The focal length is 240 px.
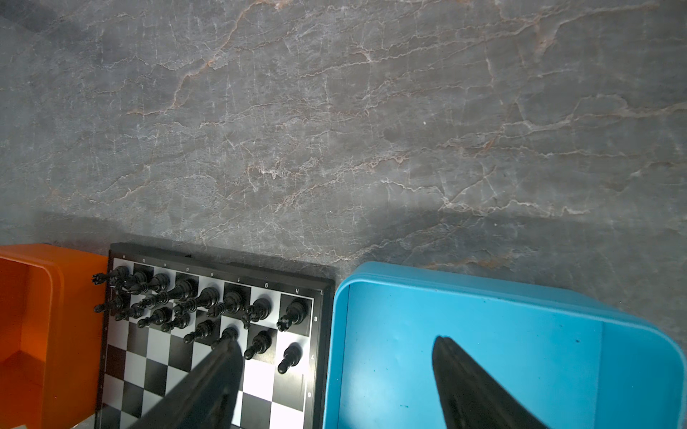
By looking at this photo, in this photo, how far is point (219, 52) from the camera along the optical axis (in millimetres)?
268

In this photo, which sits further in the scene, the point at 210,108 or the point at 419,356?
the point at 210,108

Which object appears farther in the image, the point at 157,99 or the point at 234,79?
the point at 157,99

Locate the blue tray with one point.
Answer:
[483,288]

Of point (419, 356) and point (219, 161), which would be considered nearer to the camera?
point (419, 356)

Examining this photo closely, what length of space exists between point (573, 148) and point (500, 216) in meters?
0.07

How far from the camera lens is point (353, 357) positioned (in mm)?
216

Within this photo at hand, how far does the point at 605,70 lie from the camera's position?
172mm

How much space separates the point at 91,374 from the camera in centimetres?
29.1

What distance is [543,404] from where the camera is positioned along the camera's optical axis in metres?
0.18

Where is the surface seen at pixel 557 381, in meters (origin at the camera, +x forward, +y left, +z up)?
(0.174, -0.161, -0.115)

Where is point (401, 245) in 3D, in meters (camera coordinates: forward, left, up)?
(0.209, -0.057, -0.027)

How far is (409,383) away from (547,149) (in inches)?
8.06

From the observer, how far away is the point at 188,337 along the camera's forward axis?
0.22 m

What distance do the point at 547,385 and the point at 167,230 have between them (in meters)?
0.38

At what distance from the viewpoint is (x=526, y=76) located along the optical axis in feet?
0.61

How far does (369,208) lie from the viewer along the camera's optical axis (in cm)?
21.8

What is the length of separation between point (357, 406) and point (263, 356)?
0.311 feet
